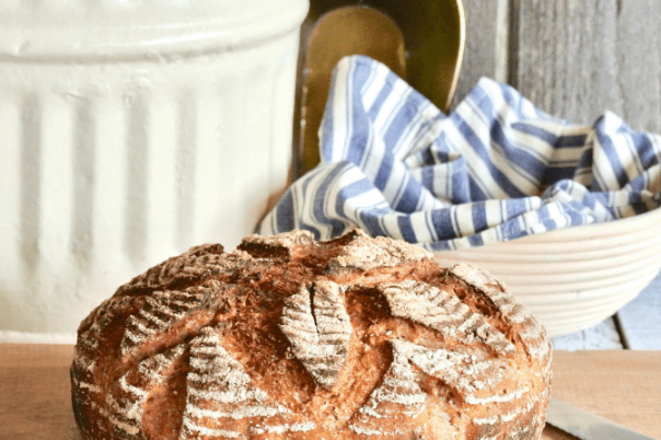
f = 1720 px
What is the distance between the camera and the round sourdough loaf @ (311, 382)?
around 80 cm
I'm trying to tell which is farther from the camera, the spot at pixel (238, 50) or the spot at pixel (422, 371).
the spot at pixel (238, 50)
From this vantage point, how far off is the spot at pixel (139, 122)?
around 105 cm
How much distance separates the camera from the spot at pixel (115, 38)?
around 101 cm
